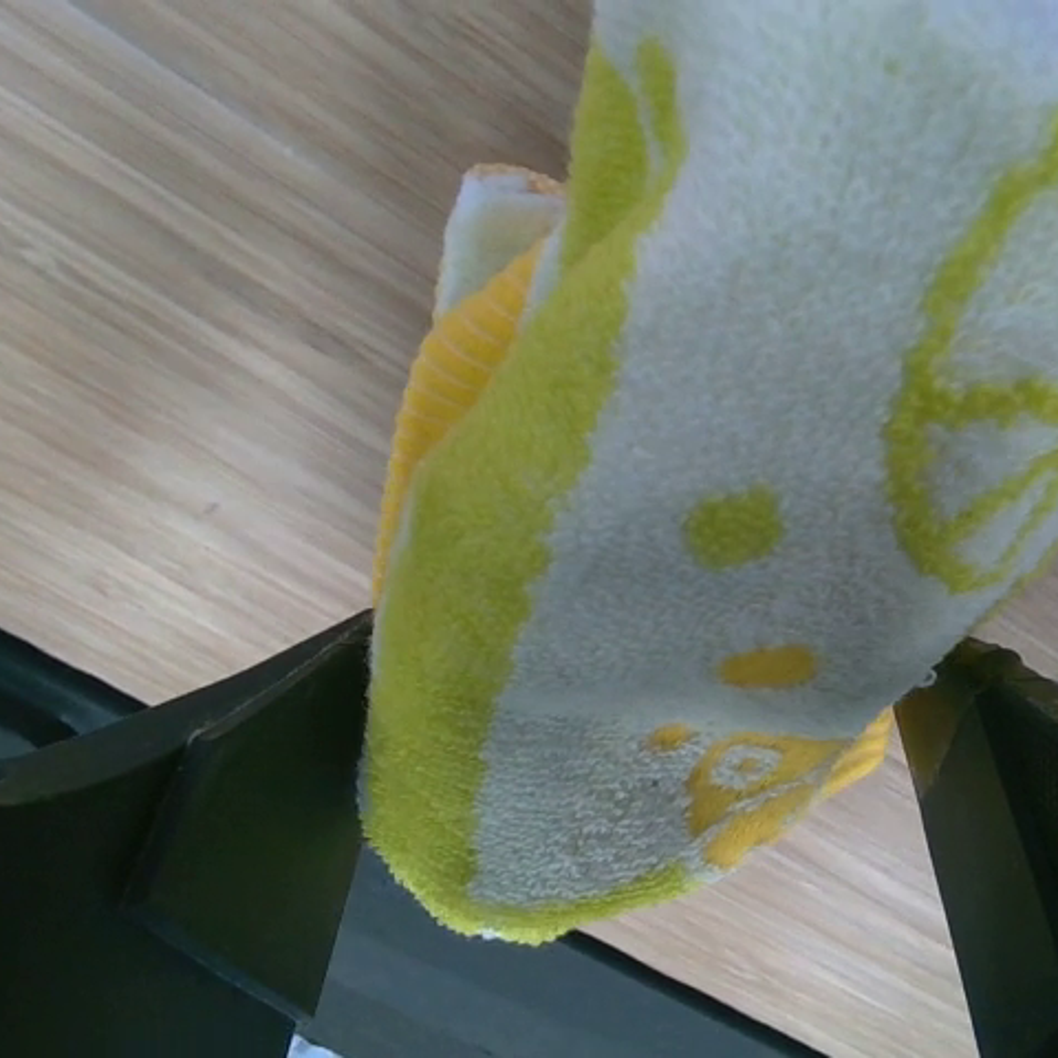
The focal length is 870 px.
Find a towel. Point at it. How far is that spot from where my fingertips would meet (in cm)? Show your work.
Where the fingertips would meet: at (641, 632), depth ≈ 14.9 cm
Towel: at (887, 285), depth ≈ 6.8 cm
Forward = object depth - fingertip depth = 6.8 - 14.9 = -8.1 cm
Right of the fingertips ≈ 2.1 cm
Down from the fingertips ≈ -3.7 cm
Straight-line distance = √(forward² + right² + down²) = √((-8.1)² + 2.1² + (-3.7)²) = 9.1 cm
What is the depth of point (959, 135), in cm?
6.0
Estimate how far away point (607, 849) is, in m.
0.115
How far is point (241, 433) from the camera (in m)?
0.152
